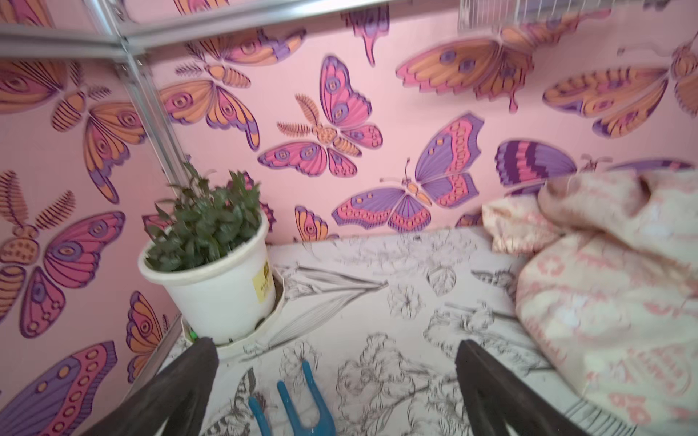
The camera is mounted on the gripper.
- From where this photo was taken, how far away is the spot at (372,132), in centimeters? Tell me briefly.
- Along the camera's viewing axis, the spot at (372,132) is 46.3cm out.
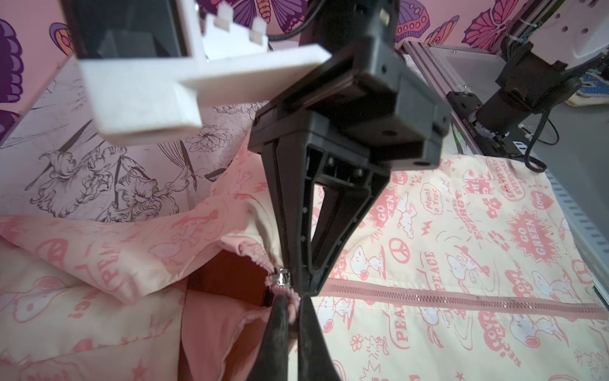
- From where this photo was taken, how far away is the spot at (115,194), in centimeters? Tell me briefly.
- Along the camera's viewing axis, the spot at (115,194) is 25.2cm out.
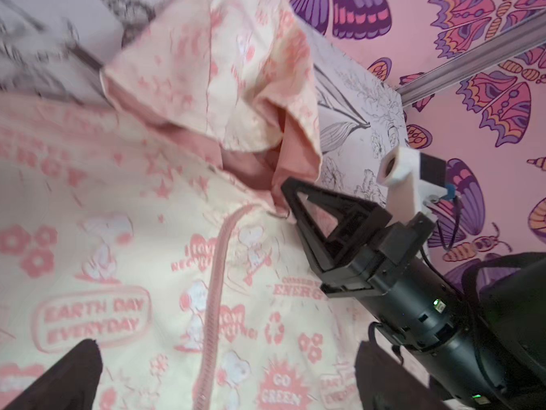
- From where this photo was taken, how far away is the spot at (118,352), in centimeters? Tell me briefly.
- Along the camera's viewing axis, the spot at (118,352) is 17.6cm out.
